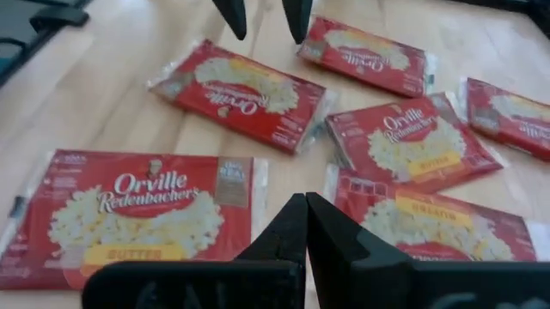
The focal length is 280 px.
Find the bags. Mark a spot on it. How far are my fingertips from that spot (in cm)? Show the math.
Where the fingertips would meet: at (304, 204), depth: about 10.9 cm
Bags: at (147, 210), depth: about 20.6 cm
Forward = object depth - fingertip depth = 20.6 - 10.9 = 9.7 cm
Right of the fingertips: about -10.6 cm
Down from the fingertips: about 2.1 cm
Distance = sqrt(forward^2 + right^2 + down^2) = sqrt(9.7^2 + (-10.6)^2 + 2.1^2) = 14.5 cm
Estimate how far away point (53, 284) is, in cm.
17.5
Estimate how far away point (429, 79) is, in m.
0.361
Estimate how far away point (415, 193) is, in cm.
23.6
